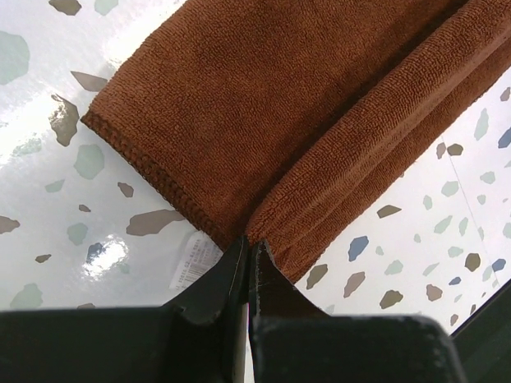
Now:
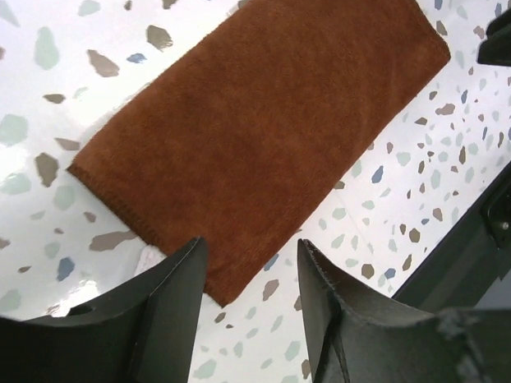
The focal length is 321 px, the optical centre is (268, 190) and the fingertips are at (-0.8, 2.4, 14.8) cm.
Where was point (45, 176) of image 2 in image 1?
[61, 130]
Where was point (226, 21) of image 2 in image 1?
out of view
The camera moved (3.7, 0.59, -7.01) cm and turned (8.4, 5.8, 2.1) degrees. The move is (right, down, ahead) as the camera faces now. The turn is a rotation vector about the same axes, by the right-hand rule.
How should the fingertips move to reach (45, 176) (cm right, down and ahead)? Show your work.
In image 1: (61, 130)
Lens distortion: small
With the camera's turn undone = (61, 130) rotated by (-8.4, -5.8, -2.1) degrees = (14, 184)
Disparity in x = 14 − 45 = -31 px
Pixels from centre = 14 − 268 = -254 px
Depth = (focal length × move right − pixels from centre × move ahead) ÷ disparity = (321 × 3.7 − (-254) × (-7.01)) ÷ (-31) = (1187.7 − 1780.54) ÷ (-31) = -592.84 ÷ (-31) = 19.1 cm
Right of the camera ≈ -13.5 cm
Down from the camera ≈ -0.9 cm
From the fingertips = (right, down, depth) − fingertips = (-13.5, -0.9, 19.1) − (-0.8, 2.4, 14.8) = (-12.7, -3.3, 4.3) cm
Between the fingers? no
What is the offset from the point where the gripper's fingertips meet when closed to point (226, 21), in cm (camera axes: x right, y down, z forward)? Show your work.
In image 1: out of view, so can't triangulate
Depth ≈ 22.3 cm
Right of the camera = (x − centre x) × depth ÷ focal length = (226 − 268) × 22.3 ÷ 321 = -2.9 cm
Down from the camera = (y − centre y) × depth ÷ focal length = (21 − 190) × 22.3 ÷ 321 = -11.7 cm
From the fingertips = (right, down, depth) − fingertips = (-2.9, -11.7, 22.3) − (-0.8, 2.4, 14.8) = (-2.1, -14.1, 7.5) cm
Between the fingers? no
